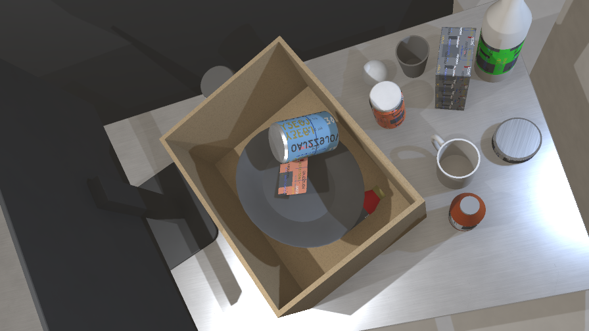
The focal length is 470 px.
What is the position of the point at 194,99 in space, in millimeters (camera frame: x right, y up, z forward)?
(-246, 162, 1145)

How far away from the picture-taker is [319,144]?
32.29 inches

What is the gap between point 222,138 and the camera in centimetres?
101.6

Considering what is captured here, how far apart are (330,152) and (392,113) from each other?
0.140 m

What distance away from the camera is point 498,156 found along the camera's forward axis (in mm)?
912

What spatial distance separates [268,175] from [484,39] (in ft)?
1.489

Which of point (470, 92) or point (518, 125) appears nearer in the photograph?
point (518, 125)

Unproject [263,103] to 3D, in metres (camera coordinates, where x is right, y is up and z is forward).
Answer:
(-0.067, 0.134, 1.003)

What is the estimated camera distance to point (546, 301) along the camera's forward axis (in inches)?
59.80

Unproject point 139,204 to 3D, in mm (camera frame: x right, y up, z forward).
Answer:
(-302, -76, 907)

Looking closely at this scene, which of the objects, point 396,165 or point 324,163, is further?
point 396,165

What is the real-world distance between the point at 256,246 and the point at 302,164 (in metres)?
0.187

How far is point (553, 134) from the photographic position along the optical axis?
1.394m

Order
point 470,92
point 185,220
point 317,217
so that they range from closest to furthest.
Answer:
point 317,217
point 470,92
point 185,220

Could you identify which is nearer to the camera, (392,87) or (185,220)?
(392,87)

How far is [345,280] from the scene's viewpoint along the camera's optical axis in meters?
0.926

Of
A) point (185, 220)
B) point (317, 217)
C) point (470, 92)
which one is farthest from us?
point (185, 220)

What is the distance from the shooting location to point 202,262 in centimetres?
104.5

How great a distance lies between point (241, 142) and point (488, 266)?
58.2 cm

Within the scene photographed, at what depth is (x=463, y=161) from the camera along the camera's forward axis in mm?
932

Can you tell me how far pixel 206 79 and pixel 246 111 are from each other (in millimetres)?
120

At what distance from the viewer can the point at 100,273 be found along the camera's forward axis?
72.0 centimetres

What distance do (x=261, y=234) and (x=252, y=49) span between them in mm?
804
